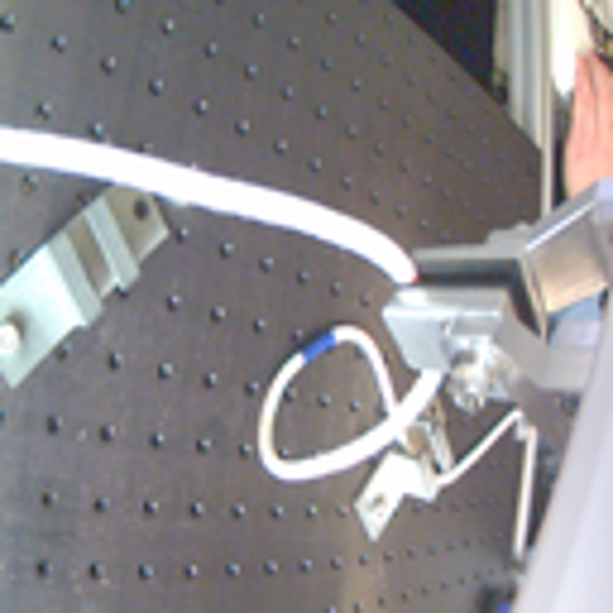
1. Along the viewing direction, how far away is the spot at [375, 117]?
0.321 m
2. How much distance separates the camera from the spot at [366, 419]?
0.316 m
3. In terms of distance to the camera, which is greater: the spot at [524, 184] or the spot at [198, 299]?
The spot at [524, 184]
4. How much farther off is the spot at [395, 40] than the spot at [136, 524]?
0.111 m
